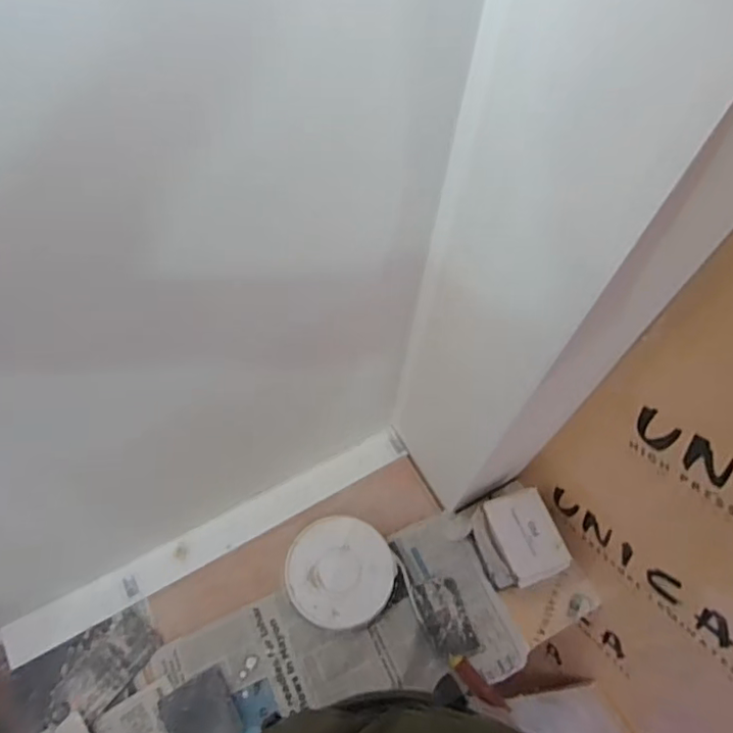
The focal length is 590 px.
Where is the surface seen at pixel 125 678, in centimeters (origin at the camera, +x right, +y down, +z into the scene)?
(-36.5, 47.1, 86.3)

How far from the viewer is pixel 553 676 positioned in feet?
4.309

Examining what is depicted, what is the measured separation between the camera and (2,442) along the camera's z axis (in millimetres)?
707

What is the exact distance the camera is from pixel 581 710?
1.243 m

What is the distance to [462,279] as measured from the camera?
0.628 metres

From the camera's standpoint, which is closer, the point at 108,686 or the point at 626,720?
the point at 108,686

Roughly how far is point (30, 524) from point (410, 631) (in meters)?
0.581

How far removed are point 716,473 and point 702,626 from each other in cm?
26.2

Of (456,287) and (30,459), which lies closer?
(456,287)

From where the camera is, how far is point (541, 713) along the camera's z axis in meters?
1.342

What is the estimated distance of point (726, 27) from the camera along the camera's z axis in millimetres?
307

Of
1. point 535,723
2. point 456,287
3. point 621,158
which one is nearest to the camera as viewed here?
point 621,158

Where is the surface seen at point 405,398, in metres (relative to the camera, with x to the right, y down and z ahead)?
(0.061, 0.052, 0.954)

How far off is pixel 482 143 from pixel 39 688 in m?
0.957

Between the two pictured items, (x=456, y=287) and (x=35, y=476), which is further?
(x=35, y=476)

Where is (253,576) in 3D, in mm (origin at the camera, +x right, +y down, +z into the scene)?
(-188, 346, 961)

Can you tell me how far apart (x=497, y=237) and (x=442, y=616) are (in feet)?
2.077

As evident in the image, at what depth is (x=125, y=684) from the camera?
0.859 meters

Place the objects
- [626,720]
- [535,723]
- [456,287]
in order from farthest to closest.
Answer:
[535,723] > [626,720] > [456,287]

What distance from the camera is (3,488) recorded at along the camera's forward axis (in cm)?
73.4

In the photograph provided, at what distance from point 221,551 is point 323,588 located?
0.636ft

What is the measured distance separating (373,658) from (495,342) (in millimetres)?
558

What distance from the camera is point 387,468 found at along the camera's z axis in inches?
42.25
